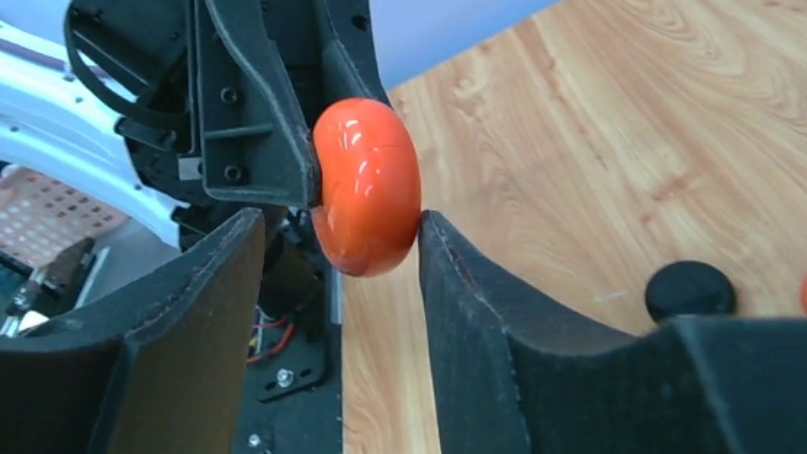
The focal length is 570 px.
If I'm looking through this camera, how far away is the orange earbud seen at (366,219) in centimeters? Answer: 13.9 cm
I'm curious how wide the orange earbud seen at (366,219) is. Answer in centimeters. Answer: 2.5 cm
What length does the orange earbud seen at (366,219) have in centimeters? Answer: 4.6 cm
